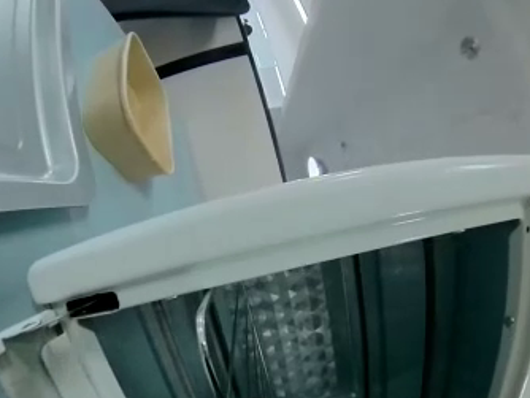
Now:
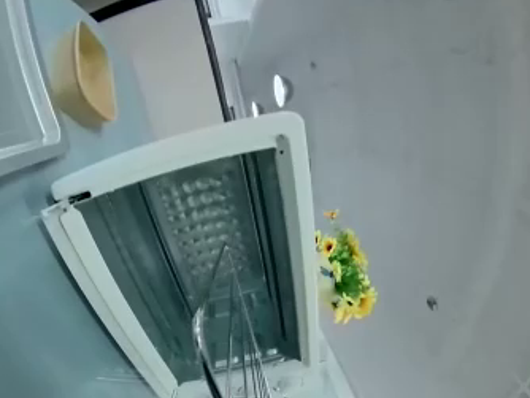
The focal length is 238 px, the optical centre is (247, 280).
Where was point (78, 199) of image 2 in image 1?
[88, 308]
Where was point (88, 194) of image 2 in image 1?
[109, 298]
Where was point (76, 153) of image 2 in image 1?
[103, 208]
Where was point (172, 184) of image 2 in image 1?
hidden
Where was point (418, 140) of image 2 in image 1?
hidden
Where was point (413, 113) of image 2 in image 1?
hidden
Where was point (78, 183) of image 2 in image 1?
[86, 270]
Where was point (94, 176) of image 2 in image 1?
[126, 260]
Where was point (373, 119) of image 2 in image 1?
hidden
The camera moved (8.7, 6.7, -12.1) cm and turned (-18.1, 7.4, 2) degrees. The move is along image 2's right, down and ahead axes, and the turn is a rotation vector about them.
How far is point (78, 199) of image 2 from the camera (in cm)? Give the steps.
Same point in image 1: (88, 308)
Lens distortion: too large to triangulate
Depth ≈ 20.2 cm
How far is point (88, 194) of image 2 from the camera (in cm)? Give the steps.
Same point in image 1: (109, 298)
Lens distortion: too large to triangulate
Depth ≈ 20.0 cm
